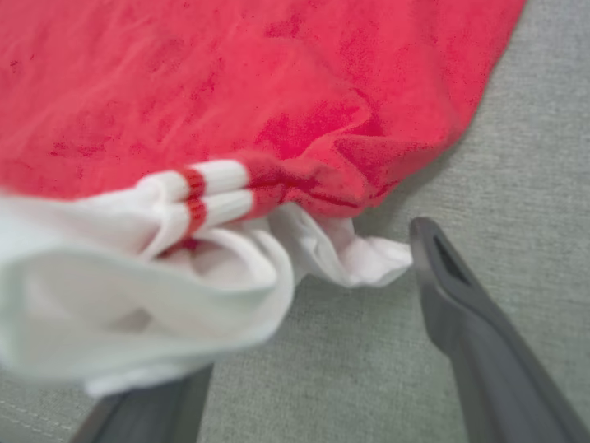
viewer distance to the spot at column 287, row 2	19.4 centimeters
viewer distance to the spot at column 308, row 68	17.0 centimeters
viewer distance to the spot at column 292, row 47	18.0 centimeters
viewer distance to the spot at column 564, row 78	14.9 centimeters
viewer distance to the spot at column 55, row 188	18.8 centimeters
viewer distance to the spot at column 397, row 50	16.6 centimeters
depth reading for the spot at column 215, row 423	14.7 centimeters
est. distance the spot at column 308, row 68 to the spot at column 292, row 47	1.8 centimeters
